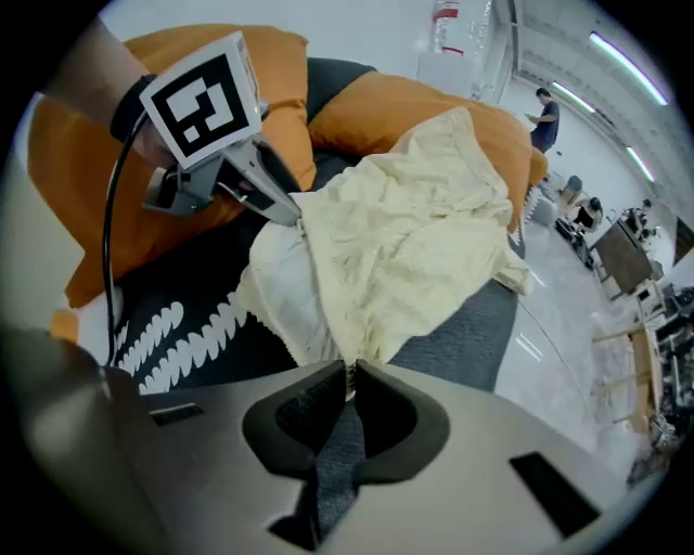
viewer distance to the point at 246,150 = 118 millimetres
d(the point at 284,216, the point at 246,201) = 43 millimetres
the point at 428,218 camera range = 184 millimetres
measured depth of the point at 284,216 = 165 millimetres
